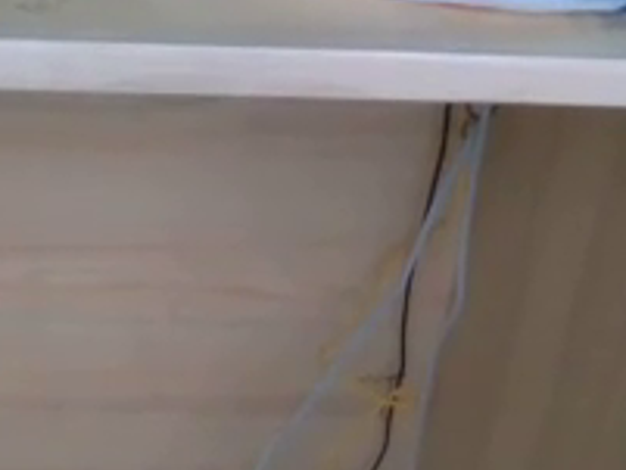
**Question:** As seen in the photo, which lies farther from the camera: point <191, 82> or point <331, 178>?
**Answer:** Point <331, 178>.

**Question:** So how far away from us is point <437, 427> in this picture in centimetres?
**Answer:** 103.9cm.

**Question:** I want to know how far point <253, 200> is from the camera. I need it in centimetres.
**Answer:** 92.9cm.

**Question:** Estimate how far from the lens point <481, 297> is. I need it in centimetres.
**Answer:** 89.6cm.

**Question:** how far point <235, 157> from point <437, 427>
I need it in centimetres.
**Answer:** 35.8cm.

